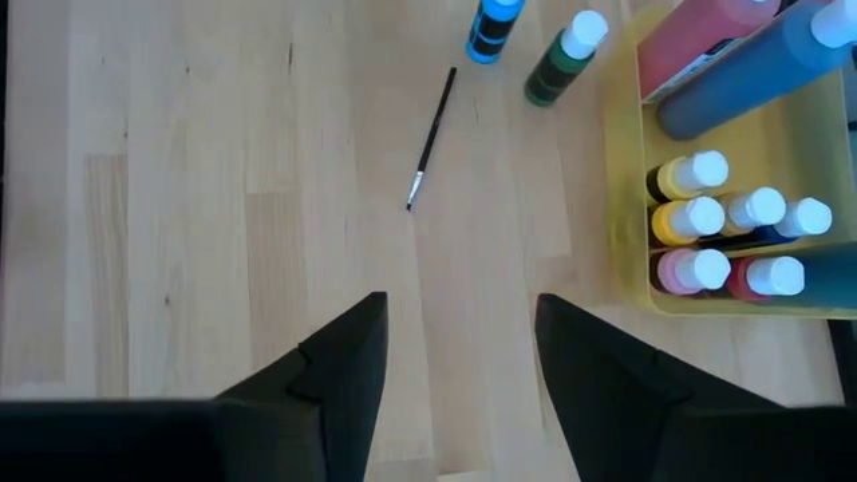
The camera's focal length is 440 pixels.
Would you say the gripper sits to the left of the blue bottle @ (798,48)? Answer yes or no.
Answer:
Yes.
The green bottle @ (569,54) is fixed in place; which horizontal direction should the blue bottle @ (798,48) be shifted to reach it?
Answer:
Left.
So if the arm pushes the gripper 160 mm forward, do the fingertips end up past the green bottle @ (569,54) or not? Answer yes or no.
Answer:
No.
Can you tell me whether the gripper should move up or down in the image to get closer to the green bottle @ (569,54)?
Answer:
Up.
